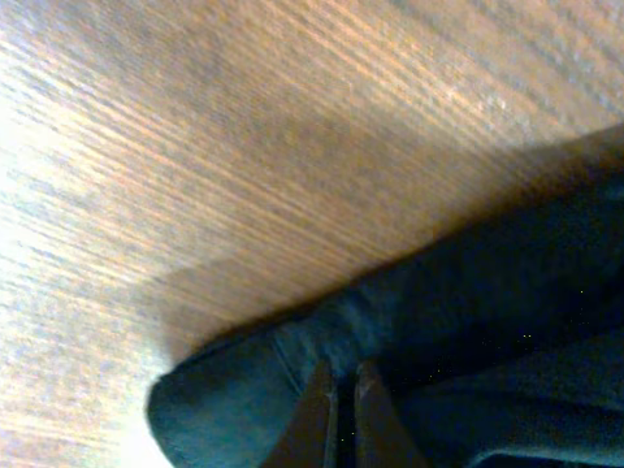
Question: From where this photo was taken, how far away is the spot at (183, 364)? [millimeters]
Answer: Roughly 145 mm.

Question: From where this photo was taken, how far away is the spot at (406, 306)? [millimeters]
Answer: Roughly 137 mm.

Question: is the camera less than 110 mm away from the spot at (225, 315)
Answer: No.

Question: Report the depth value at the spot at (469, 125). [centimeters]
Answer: Roughly 11.8 cm.

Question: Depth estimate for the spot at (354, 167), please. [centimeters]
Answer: Roughly 12.0 cm.

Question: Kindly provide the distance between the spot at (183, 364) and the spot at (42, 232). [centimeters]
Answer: Roughly 5.9 cm.

